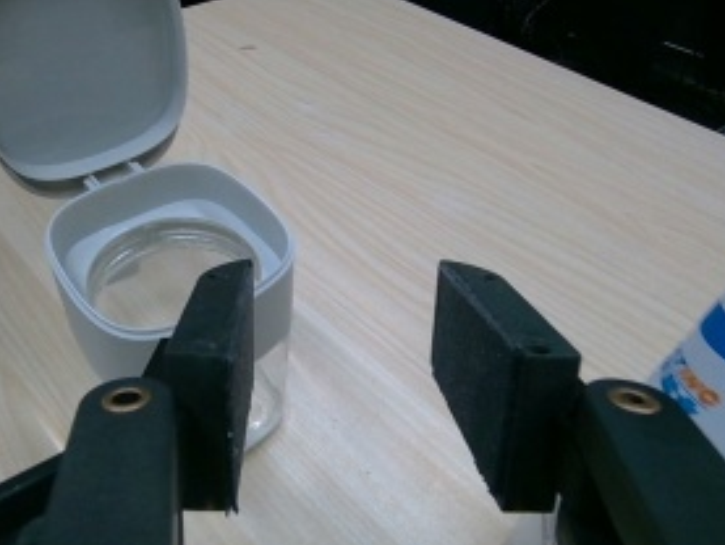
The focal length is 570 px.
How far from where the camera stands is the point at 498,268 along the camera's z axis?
34.9 cm

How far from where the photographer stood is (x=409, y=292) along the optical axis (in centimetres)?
32.4

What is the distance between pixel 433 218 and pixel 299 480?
19.5 cm

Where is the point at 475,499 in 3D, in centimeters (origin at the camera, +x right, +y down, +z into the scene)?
(4.7, 9.5, 24.6)

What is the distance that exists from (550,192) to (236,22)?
347 millimetres

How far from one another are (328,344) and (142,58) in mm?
159

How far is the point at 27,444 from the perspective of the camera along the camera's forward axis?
0.230 metres

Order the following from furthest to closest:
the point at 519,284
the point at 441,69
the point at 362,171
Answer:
1. the point at 441,69
2. the point at 362,171
3. the point at 519,284

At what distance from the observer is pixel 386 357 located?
0.952ft

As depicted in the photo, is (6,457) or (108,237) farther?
(6,457)

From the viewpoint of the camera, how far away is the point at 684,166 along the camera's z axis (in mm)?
457

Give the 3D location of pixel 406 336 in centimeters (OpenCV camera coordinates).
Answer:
(2.2, 3.3, 30.2)

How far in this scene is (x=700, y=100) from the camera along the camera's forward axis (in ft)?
6.025

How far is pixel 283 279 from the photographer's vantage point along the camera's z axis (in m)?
0.183

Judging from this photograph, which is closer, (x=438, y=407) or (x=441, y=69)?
(x=438, y=407)

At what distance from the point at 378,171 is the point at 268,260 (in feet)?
0.707

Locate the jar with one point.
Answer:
[140,271]

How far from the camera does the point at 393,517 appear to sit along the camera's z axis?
0.772 feet
